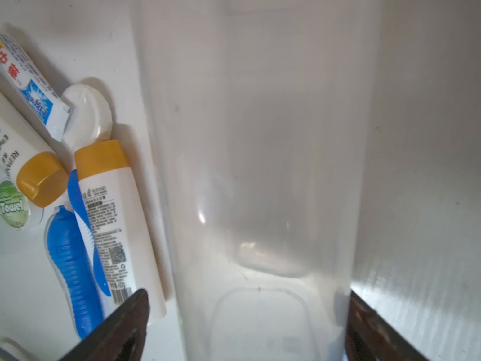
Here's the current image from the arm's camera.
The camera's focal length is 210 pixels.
Input: Going 140 mm along the direction the fingers point: short of the white bottle at column 104, row 172 still?
Output: No.
Input: Would the gripper have to move left or right to meet the white bottle at column 104, row 172?
Output: left
